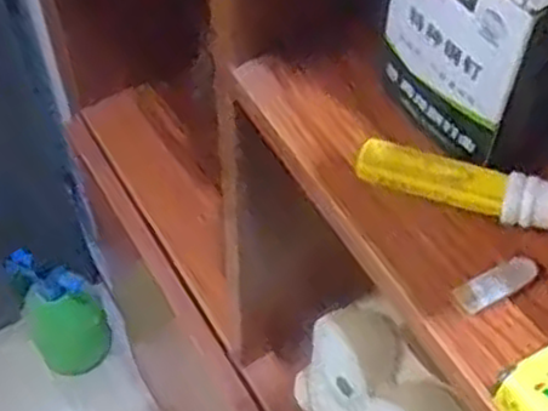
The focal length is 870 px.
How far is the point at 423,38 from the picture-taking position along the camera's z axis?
36.8cm

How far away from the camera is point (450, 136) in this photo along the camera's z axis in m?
0.393

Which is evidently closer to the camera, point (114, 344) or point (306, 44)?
point (306, 44)

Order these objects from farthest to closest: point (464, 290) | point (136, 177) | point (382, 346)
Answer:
point (136, 177)
point (382, 346)
point (464, 290)

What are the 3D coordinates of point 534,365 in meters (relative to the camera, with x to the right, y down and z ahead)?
(0.095, 0.059, 0.321)

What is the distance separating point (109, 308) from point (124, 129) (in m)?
0.552

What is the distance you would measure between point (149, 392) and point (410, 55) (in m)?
1.233

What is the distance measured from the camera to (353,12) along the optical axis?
1.417ft

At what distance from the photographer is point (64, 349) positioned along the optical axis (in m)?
1.501

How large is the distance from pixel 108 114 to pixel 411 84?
2.122 ft

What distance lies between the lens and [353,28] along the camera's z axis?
17.24 inches

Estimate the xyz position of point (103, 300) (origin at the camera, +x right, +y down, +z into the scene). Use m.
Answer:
(-0.291, 0.161, 1.479)

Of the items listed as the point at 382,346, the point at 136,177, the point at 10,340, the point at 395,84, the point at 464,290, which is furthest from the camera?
the point at 10,340

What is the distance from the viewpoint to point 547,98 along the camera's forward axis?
1.219 feet

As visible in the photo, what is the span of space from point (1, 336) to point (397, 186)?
1263 millimetres

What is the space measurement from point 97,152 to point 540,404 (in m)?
0.813

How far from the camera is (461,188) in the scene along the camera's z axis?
0.377 metres

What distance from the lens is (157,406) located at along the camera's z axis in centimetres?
151.1

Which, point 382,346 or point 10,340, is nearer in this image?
point 382,346

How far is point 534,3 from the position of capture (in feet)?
1.021

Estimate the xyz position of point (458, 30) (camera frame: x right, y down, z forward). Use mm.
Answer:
(73, -69, 350)

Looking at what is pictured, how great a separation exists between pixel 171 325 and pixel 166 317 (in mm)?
17

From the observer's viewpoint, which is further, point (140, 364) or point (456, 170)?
point (140, 364)
